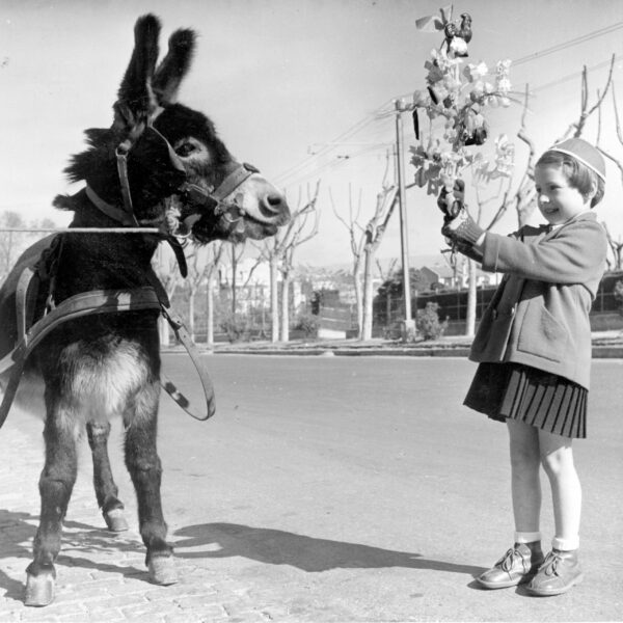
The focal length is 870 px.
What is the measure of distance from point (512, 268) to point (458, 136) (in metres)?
0.58

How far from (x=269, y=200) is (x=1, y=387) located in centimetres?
217

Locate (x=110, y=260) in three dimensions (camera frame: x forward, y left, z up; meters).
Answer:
(3.93, 0.90, 0.23)

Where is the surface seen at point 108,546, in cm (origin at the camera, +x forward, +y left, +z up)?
(480, 112, -129)

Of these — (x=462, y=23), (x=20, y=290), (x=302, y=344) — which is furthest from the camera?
(x=302, y=344)

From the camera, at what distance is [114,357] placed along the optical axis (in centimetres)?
385

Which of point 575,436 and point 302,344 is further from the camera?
point 302,344

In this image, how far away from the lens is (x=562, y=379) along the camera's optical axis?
3.63m

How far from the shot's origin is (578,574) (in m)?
3.71

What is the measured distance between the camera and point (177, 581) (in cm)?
401

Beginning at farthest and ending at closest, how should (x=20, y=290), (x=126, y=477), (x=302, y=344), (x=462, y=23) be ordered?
(x=302, y=344) → (x=126, y=477) → (x=20, y=290) → (x=462, y=23)

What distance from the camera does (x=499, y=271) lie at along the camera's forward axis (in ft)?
11.2

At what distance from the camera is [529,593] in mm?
3654

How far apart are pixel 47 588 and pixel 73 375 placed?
0.93 metres

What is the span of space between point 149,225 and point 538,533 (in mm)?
2199

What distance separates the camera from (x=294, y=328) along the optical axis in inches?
1873

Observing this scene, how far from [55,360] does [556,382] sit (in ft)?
7.08

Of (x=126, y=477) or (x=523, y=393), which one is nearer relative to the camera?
(x=523, y=393)

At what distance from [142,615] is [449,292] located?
1579 inches

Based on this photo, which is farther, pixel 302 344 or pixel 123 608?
pixel 302 344

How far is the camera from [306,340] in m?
43.1

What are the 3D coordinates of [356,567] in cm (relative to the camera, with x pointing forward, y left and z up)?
(422, -22, -124)

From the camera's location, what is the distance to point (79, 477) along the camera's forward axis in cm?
703
